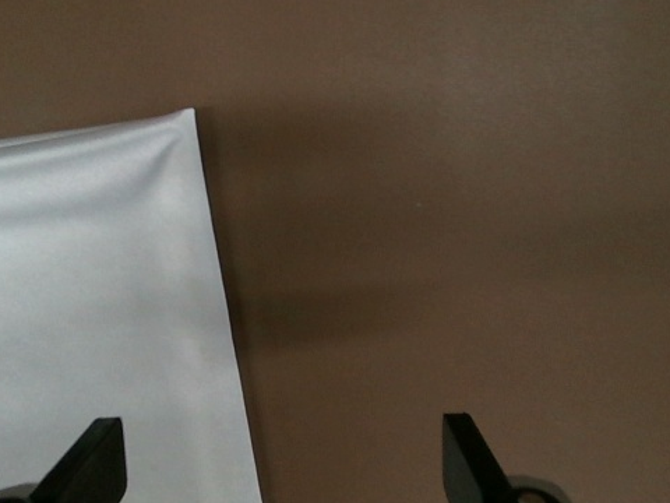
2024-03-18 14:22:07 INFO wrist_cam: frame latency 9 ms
**Distance between the spot at pixel [542, 369] and the spot at pixel [494, 125] please
Use centimetres.**
13.3

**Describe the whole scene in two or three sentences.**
A smooth, pale grey or silvery sheet that looks like fabric lies on the left over a plain brown surface. Two black gripper fingers poke in from the bottom edge. Soft shadows fall across the brown surface to the right of the sheet.

**So how far is the spot at pixel [49, 296] from the point located at [39, 278], in centimetres?**
1.2

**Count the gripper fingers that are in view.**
Two fingers

**Give the depth of the point located at [39, 278] relative to the camera. Use centimetres.**
30.1

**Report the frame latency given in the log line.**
The frame latency is 9 ms.

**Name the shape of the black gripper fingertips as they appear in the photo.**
Wedge-like, with slanted edges

